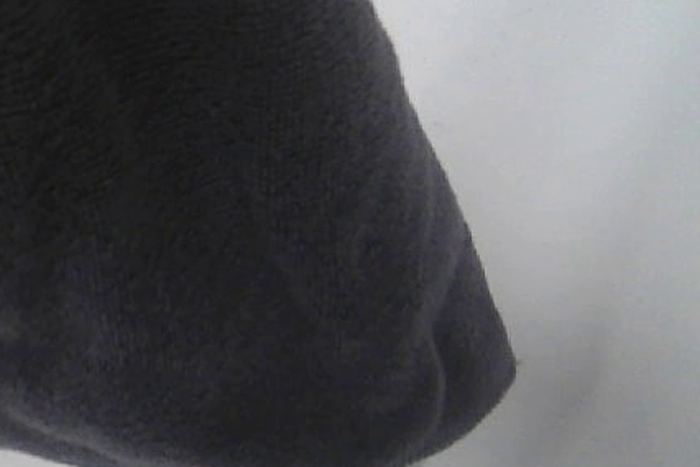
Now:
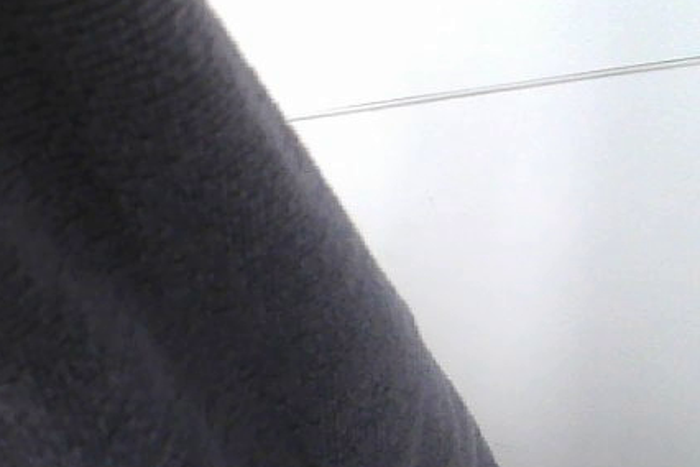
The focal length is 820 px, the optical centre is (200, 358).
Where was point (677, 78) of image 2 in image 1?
out of view
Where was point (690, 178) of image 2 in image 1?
out of view
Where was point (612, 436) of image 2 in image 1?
[663, 241]
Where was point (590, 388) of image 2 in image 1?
[654, 196]
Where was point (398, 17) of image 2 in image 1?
out of view
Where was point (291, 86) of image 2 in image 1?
out of view
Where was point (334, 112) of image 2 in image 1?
out of view
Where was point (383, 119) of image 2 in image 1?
out of view
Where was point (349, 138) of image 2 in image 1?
out of view
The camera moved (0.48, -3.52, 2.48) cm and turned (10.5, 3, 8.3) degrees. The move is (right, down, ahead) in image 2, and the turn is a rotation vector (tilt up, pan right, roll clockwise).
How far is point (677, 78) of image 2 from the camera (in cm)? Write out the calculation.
Same point in image 1: out of view, so can't triangulate
Depth ≈ 35.6 cm
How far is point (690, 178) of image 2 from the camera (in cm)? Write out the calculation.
Same point in image 1: out of view, so can't triangulate
Depth ≈ 32.7 cm
